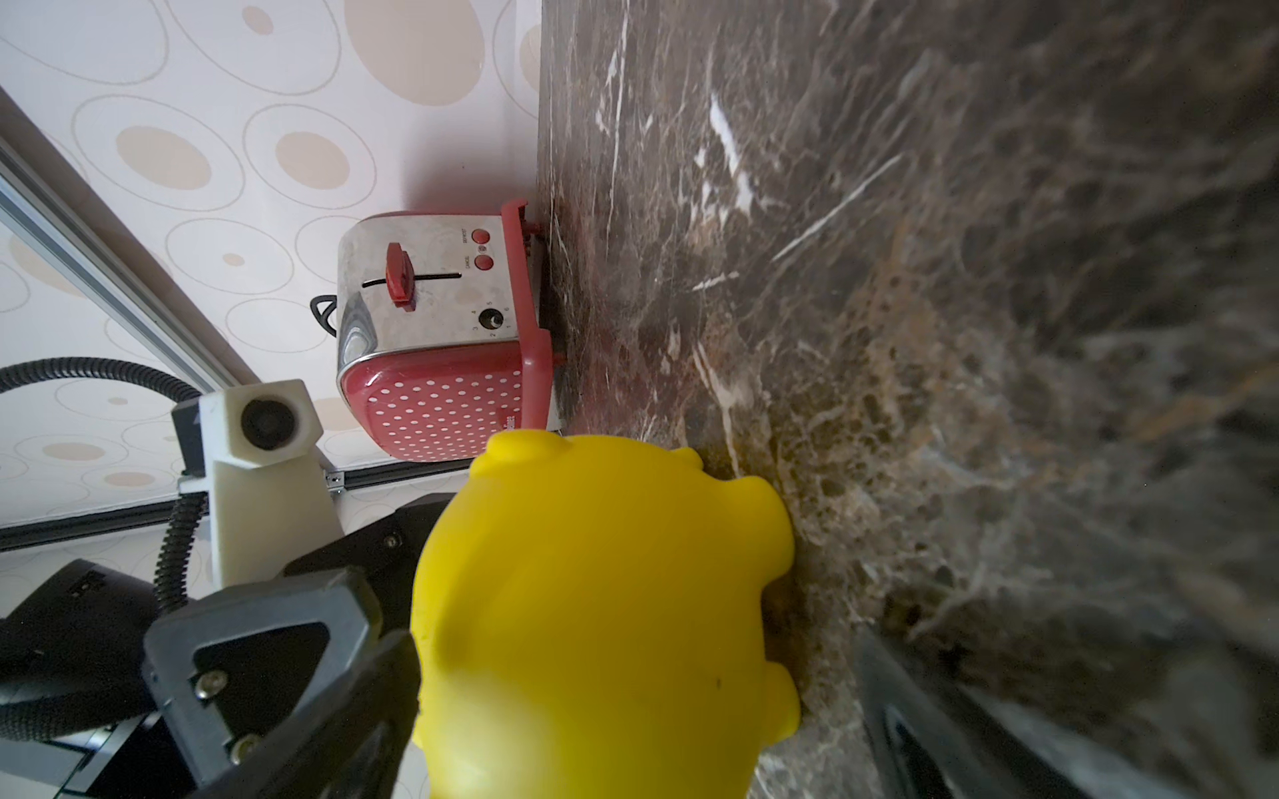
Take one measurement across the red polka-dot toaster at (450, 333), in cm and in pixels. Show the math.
Actual span ≈ 16.6 cm
Opposite edges: (337, 345), (537, 325)
Apparent span = √((537 − 337)² + (345 − 325)²) = 201 px
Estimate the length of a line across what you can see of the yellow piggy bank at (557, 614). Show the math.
Actual span ≈ 8.8 cm
Opposite edges: (412, 614), (760, 614)
Apparent span = 760 − 412 = 348 px
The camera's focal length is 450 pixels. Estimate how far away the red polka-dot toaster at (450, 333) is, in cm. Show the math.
Depth = focal length × actual span / apparent span = 450 × 16.6 / 201 = 37.2 cm
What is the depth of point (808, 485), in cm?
11.5
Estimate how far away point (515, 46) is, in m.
0.40
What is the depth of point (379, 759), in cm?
8.2
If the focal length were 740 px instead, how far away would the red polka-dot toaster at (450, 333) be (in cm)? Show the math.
Depth = focal length × actual span / apparent span = 740 × 16.6 / 201 = 61.1 cm
